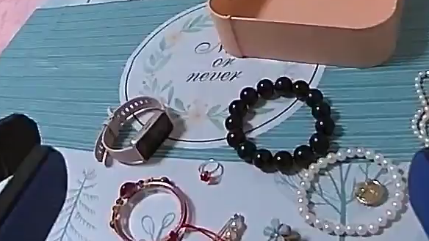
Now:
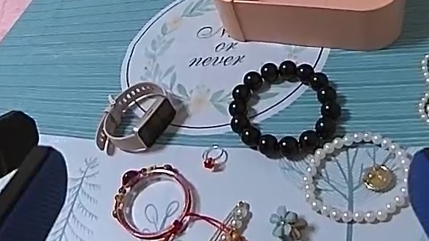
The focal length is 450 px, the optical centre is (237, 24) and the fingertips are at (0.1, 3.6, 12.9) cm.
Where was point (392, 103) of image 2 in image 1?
[385, 119]
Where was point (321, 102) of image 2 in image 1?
[315, 118]
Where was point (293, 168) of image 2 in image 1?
[287, 181]
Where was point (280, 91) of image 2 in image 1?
[276, 106]
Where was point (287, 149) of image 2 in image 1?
[281, 164]
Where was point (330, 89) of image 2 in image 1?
[325, 105]
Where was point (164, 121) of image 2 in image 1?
[162, 134]
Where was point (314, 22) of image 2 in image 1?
[310, 39]
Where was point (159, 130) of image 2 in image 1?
[156, 143]
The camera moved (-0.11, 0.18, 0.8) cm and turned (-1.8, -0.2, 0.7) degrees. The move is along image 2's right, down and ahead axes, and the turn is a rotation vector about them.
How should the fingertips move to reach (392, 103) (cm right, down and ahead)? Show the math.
Match in image 1: (385, 119)
Lens distortion: too large to triangulate
Depth by eye ≈ 32.5 cm
Right of the camera ≈ 11.8 cm
Down from the camera ≈ 6.1 cm
From the fingertips = (right, down, depth) - fingertips = (11.8, 6.1, 32.5) - (0.1, 3.6, 12.9) = (11.7, 2.5, 19.6) cm
Is that point where the fingertips would close? no
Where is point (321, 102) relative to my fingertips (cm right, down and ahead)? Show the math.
Match in image 1: (315, 118)
Lens distortion: small
With the camera's turn undone = (315, 118) rotated by (1.8, 0.2, -0.7) degrees = (317, 102)
Shift in x = 317 - 321 = -4 px, too small to triangulate
Depth by eye ≈ 33.9 cm
Right of the camera = (x - centre x) · depth / focal length = (321 - 237) · 33.9 / 450 = 6.3 cm
Down from the camera = (y - centre y) · depth / focal length = (102 - 24) · 33.9 / 450 = 5.9 cm
From the fingertips = (right, down, depth) - fingertips = (6.3, 5.9, 33.9) - (0.1, 3.6, 12.9) = (6.2, 2.3, 21.0) cm
Is that point where the fingertips would close? no
